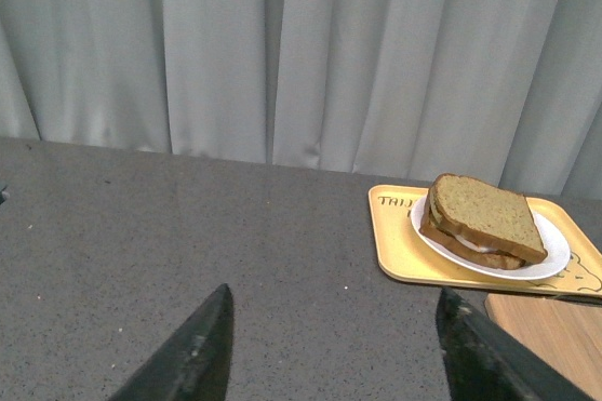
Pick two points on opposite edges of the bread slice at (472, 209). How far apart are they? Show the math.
Actual span ≈ 14.5 cm
Edge pixels: (429, 194), (538, 233)
Apparent span = √((538 − 429)² + (233 − 194)²) = 116 px
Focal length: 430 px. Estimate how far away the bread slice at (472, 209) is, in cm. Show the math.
Depth = focal length × actual span / apparent span = 430 × 14.5 / 116 = 53.8 cm
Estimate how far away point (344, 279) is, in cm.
52.7
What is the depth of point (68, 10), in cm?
67.8
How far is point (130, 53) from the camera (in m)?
0.692
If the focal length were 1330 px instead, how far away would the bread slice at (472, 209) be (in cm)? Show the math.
Depth = focal length × actual span / apparent span = 1330 × 14.5 / 116 = 166.2 cm
